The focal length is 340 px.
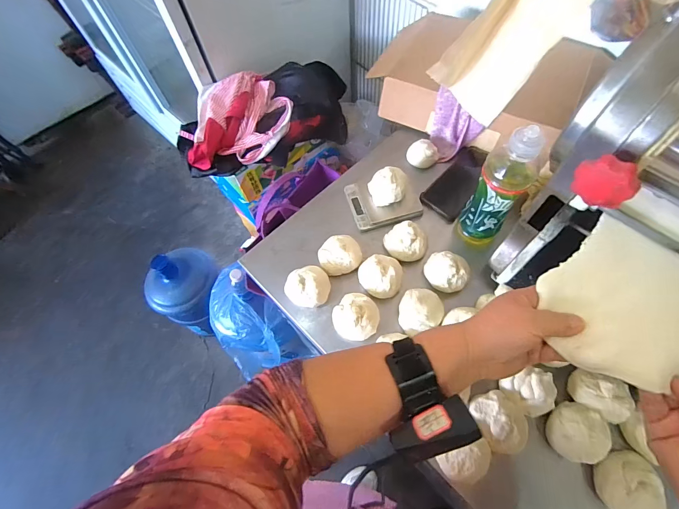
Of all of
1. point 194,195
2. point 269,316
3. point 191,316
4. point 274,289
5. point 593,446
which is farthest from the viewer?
point 194,195

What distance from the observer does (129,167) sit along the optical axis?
183.1cm

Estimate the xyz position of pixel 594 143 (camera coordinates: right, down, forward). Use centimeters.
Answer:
(21.8, -9.5, 29.0)

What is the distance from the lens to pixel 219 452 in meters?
0.220

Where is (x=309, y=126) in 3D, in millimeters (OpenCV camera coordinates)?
(-78, -337, 893)

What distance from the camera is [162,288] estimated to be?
108.9 centimetres

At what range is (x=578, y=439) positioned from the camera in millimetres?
433

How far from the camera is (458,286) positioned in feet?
1.794

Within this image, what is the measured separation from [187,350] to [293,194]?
35.32 inches

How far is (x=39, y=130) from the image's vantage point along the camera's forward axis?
6.505ft

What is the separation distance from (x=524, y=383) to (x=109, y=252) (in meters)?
1.728

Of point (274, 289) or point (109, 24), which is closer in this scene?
point (274, 289)

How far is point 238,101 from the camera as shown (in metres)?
0.835

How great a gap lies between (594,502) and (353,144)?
3.105 feet

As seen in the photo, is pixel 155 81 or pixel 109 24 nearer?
pixel 109 24

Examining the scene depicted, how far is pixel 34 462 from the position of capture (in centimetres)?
129.1

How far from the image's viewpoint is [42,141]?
2.051 metres

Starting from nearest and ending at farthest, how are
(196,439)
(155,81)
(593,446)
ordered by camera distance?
(196,439) → (593,446) → (155,81)

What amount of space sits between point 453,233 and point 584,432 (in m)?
0.347

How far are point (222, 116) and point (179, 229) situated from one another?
1023mm

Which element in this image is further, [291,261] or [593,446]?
[291,261]

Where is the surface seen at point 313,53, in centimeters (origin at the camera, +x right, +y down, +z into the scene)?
(-8.8, -69.5, 117.0)

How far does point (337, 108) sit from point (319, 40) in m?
0.368
